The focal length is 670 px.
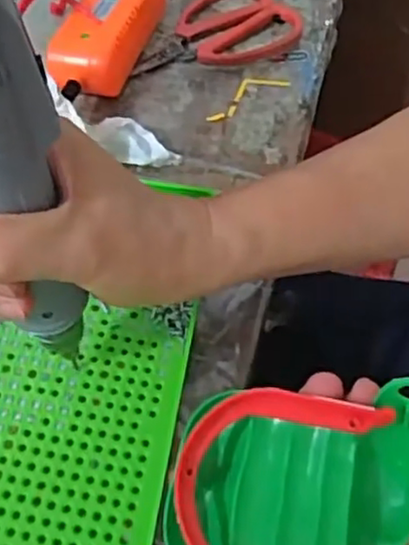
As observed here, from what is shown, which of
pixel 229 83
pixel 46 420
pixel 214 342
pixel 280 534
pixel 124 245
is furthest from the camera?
pixel 229 83

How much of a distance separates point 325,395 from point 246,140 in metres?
0.214

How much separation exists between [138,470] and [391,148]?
18.8cm

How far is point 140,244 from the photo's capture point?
0.244 metres

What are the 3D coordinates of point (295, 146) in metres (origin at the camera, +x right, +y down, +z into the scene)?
(0.060, -0.085, 0.447)

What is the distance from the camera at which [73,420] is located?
0.334m

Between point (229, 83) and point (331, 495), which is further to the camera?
point (229, 83)

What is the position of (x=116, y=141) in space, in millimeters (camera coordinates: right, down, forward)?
(-57, -85, 425)

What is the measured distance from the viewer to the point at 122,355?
1.151ft

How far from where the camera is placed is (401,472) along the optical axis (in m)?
0.292

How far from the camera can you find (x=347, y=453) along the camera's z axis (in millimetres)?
289

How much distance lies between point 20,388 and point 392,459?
0.176 metres

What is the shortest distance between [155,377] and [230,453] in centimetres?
6.2

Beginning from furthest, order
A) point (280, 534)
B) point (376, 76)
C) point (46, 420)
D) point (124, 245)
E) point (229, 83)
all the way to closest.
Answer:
point (376, 76), point (229, 83), point (46, 420), point (280, 534), point (124, 245)

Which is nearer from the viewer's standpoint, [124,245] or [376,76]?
[124,245]

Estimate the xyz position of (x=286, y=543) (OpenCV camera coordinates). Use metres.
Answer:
(0.031, 0.102, 0.275)

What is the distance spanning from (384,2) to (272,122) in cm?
52.9

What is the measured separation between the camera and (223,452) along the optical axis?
304mm

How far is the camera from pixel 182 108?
46.7 cm

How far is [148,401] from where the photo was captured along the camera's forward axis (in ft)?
1.116

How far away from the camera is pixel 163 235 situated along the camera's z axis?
0.253m

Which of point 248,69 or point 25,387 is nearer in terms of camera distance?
point 25,387

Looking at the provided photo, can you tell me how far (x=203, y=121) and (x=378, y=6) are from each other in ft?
1.775
